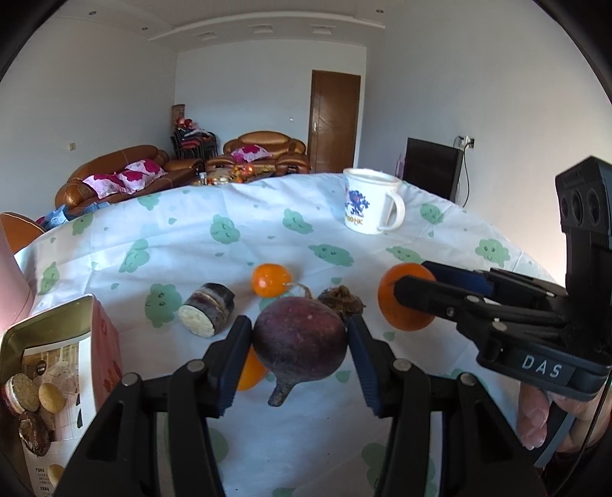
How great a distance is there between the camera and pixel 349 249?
329mm

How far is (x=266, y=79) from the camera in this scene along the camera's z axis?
316.7 cm

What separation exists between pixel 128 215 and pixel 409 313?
0.396 metres

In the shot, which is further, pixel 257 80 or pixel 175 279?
pixel 257 80

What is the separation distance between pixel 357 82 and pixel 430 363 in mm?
4615

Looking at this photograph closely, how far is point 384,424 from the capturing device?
12.6 centimetres

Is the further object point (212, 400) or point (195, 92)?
point (195, 92)

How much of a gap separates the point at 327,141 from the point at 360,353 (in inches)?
172.83

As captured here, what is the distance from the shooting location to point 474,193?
3.708 feet

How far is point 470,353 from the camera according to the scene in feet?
0.564

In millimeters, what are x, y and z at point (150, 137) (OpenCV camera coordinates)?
(-2418, -2014, 2823)

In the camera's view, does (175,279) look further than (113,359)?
Yes

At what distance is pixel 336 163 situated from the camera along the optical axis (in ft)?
13.310

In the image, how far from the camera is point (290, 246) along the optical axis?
329mm

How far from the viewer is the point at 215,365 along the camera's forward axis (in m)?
0.077

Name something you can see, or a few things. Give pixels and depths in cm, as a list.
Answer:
- small orange [269, 280]: 22.3 cm
- shrivelled dark fruit [342, 300]: 20.1 cm
- wrapped round cake [206, 310]: 17.2 cm
- dark purple passion fruit [300, 338]: 10.2 cm

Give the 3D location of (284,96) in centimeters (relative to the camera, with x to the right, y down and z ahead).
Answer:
(-25.6, -290.4, 336.3)

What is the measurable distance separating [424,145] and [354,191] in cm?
157.9
